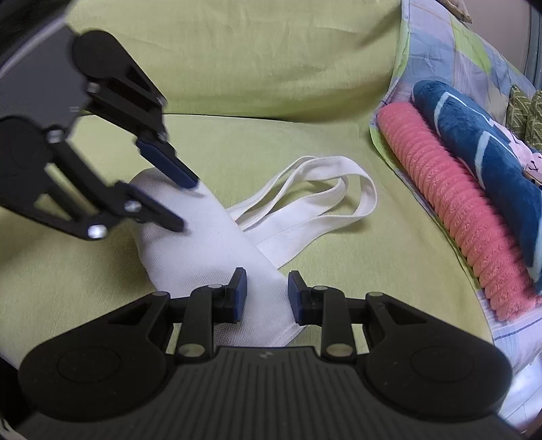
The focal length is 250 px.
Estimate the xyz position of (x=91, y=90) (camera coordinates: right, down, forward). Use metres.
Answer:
(-0.092, -0.073, 0.098)

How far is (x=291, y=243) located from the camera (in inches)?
9.06

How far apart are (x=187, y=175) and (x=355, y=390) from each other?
0.166 meters

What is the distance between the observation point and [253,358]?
0.184 ft

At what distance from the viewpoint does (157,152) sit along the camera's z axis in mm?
155

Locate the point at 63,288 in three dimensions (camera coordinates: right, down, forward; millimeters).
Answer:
(-179, 57, 168)

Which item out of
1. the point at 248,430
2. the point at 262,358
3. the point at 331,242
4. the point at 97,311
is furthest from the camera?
the point at 331,242

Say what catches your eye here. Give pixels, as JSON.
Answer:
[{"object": "pink ribbed towel", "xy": [451, 206]}, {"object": "sofa backrest", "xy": [237, 51]}, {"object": "blue blanket", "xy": [481, 152]}]

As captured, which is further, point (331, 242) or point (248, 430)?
point (331, 242)

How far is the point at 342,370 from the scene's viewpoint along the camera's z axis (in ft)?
0.165

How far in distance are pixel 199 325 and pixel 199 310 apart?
0.010m

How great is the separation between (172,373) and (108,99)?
0.139 metres

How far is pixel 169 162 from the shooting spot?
0.165 m

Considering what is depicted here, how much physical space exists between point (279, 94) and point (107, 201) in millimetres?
479

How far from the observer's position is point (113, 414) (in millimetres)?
32

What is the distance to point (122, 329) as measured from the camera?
0.061m

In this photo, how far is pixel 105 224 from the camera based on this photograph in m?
0.112

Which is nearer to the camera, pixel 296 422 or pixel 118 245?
pixel 296 422
